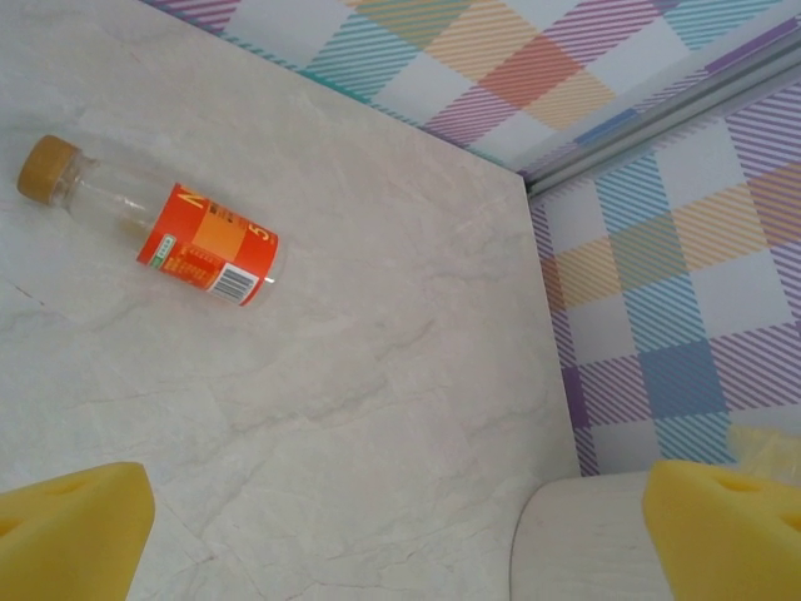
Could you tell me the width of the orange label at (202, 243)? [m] Close to 0.073 meters.
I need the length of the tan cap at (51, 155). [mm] I'd put the tan cap at (51, 155) at 40 millimeters.
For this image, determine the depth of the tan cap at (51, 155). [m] It's about 0.282 meters away.
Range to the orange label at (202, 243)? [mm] Roughly 308 millimeters.
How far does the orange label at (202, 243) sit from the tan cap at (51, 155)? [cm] Around 9.5 centimeters.
